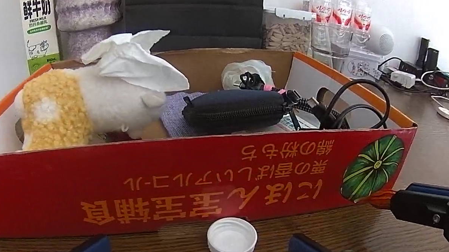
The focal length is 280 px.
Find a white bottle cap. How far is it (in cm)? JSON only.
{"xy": [231, 237], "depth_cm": 16.8}
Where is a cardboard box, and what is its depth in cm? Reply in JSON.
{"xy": [155, 181], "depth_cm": 15.1}
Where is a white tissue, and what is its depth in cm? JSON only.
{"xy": [124, 56], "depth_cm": 18.3}
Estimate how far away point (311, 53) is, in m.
0.51
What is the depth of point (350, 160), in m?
0.17
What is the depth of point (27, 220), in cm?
15.6
